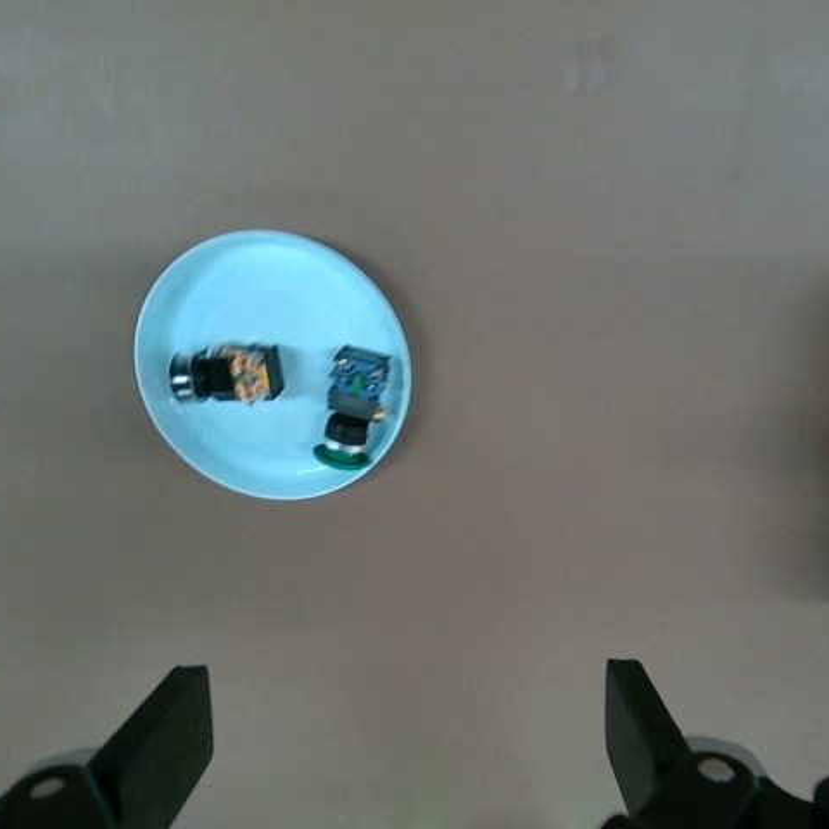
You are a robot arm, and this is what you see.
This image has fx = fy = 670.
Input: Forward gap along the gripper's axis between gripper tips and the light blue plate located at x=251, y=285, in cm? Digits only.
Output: 29.0
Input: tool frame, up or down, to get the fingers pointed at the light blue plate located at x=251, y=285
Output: up
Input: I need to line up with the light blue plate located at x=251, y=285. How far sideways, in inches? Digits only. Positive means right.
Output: -4.9
